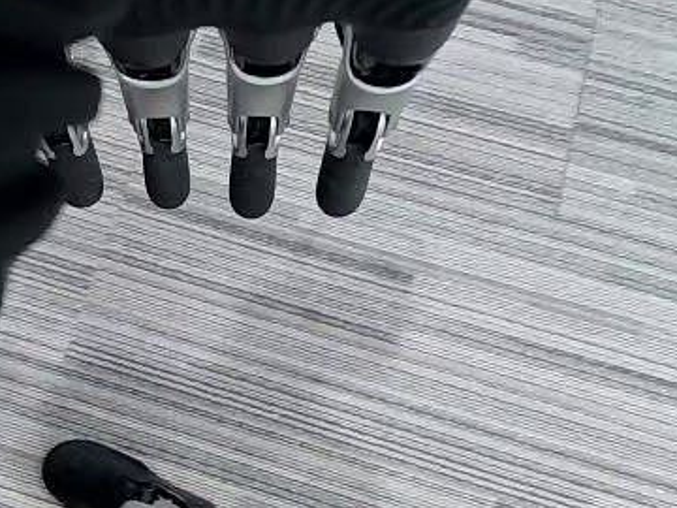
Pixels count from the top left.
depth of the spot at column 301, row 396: 58.1 centimeters
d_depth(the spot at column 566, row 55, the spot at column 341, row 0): 69.8 centimeters
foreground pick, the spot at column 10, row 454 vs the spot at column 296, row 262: the spot at column 10, row 454
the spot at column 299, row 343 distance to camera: 60.0 centimeters
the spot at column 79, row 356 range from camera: 55.1 centimeters
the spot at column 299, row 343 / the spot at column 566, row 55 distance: 46.2 centimeters
